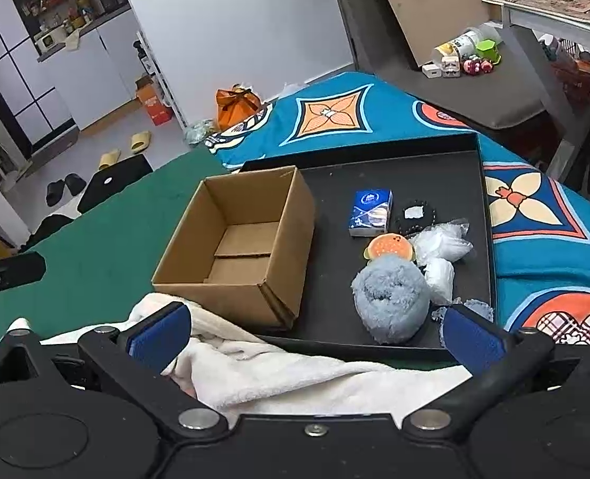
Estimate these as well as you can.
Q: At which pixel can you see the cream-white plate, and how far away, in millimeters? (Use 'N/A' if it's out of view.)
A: N/A
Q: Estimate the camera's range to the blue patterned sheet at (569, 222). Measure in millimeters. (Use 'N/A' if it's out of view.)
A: 399
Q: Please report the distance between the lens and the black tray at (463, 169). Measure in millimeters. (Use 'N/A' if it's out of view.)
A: 519
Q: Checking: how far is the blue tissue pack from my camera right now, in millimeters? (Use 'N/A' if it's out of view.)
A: 505
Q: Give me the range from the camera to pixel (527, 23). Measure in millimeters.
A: 389
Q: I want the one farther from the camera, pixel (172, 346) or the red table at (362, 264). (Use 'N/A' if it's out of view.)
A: N/A
